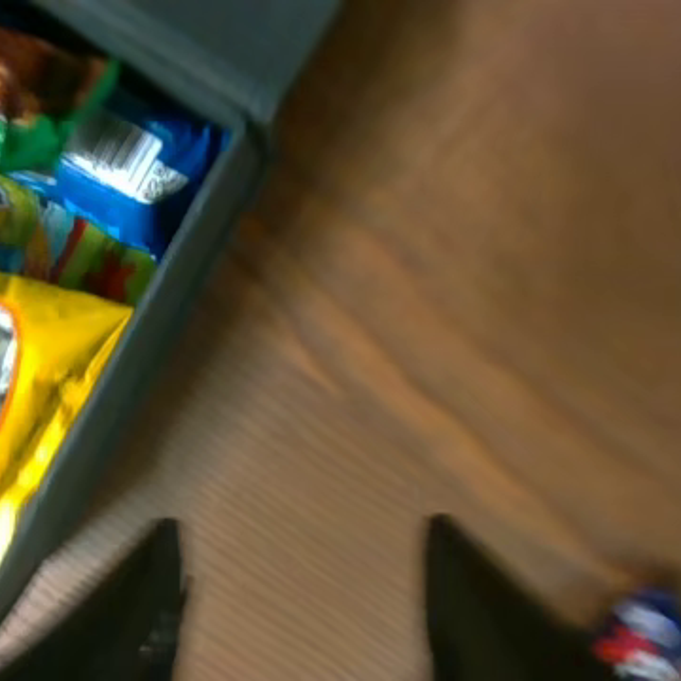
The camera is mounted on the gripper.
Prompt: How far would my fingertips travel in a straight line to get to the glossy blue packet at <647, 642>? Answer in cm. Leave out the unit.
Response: 20.5

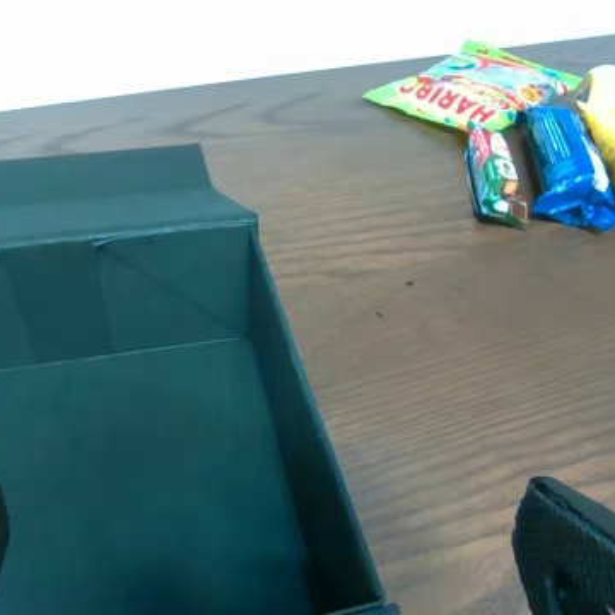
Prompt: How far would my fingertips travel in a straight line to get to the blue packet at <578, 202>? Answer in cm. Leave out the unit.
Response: 39.0

